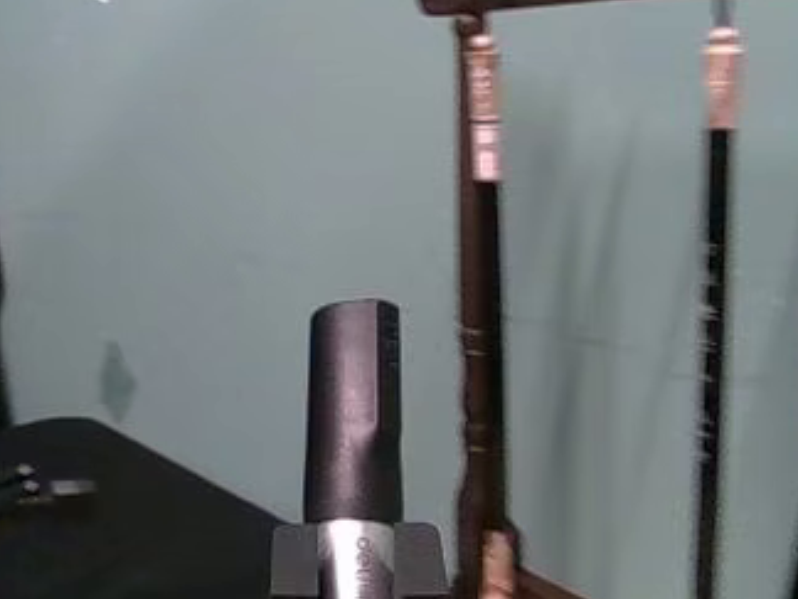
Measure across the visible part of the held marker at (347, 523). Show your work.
Physical size ≈ 1.4 cm
Opposite edges: (311, 524), (395, 523)
Apparent size = √((395 − 311)² + (524 − 523)²) = 84 px
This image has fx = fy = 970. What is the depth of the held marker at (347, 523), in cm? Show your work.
Distance from the camera = focal length × physical size / apparent size = 970 × 1.4 / 84 = 16.2 cm
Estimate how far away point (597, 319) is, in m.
0.47
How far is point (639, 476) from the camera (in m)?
0.46
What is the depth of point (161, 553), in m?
0.64
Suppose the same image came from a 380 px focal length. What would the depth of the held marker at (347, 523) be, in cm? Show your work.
Distance from the camera = focal length × physical size / apparent size = 380 × 1.4 / 84 = 6.3 cm
